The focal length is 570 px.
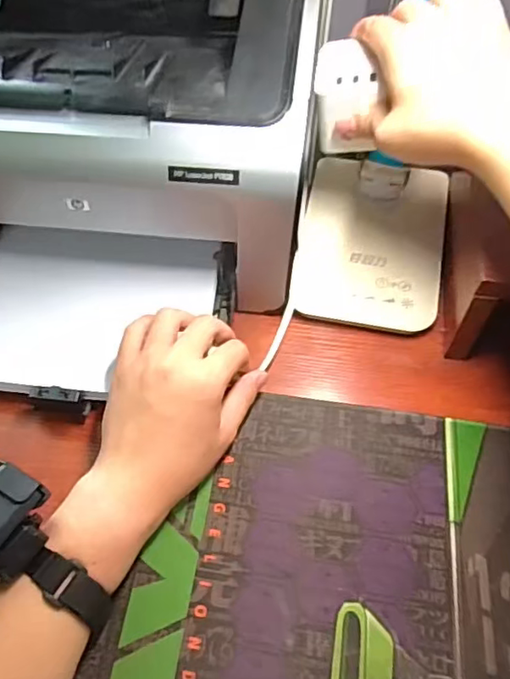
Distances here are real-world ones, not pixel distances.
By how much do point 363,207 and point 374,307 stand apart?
0.399ft

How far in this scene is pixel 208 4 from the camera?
46.8cm

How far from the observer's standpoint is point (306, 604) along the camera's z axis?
0.367m

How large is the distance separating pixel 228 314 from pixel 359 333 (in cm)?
11.4

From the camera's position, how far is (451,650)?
35.7cm

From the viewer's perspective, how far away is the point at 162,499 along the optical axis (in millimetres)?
369

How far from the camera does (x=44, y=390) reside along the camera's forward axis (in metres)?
0.431

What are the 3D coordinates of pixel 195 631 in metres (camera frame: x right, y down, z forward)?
(-0.039, 0.194, 0.355)

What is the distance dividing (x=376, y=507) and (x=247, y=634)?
0.423ft

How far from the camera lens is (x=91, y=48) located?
45.9 cm

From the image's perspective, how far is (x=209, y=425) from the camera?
1.275 ft

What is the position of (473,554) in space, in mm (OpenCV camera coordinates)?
(150, 150, 393)

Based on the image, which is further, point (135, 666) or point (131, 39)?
point (131, 39)

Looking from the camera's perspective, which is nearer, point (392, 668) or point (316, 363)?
point (392, 668)

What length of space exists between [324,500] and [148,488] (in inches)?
5.21

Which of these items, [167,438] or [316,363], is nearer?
[167,438]

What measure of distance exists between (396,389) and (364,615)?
0.187 m

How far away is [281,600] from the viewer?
1.206 feet

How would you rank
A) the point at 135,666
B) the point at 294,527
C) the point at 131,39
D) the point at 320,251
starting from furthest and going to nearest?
the point at 320,251, the point at 131,39, the point at 294,527, the point at 135,666

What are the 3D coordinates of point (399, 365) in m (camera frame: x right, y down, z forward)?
(0.120, 0.025, 0.492)

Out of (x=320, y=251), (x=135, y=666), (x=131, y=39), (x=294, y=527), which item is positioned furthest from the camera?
(x=320, y=251)

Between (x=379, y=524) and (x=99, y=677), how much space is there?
216 mm

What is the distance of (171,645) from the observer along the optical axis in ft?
1.142
